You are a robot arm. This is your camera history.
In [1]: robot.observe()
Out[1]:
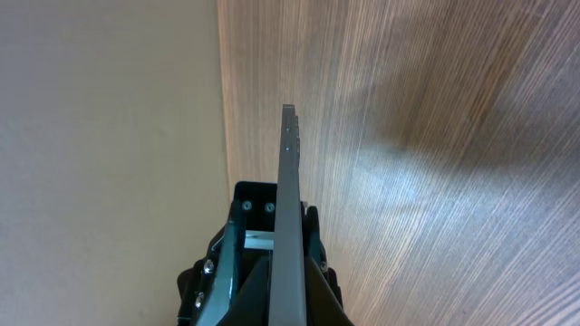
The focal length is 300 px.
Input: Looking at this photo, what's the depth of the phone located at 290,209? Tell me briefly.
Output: Roughly 3.9 inches.
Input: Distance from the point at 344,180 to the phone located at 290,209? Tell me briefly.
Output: About 12.4 inches.
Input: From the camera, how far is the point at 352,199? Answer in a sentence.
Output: The depth is 16.0 inches.
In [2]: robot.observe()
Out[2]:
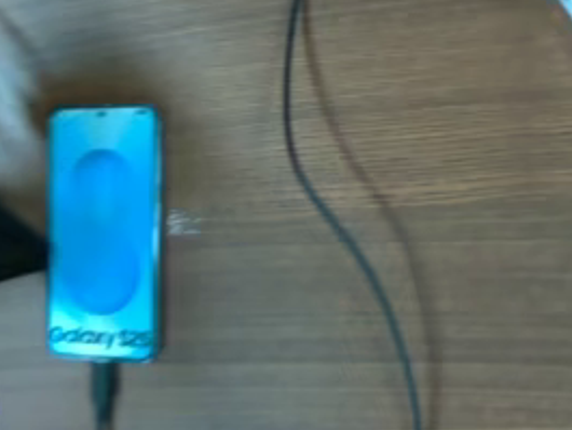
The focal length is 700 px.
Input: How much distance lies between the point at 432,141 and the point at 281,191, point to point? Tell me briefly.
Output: roughly 3.4 inches
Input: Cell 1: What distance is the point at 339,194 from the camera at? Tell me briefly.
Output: Estimated at 16.6 inches.
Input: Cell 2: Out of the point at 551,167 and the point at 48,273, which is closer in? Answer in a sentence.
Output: The closer one is the point at 551,167.
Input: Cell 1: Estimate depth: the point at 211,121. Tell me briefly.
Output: 21.7 inches, roughly.
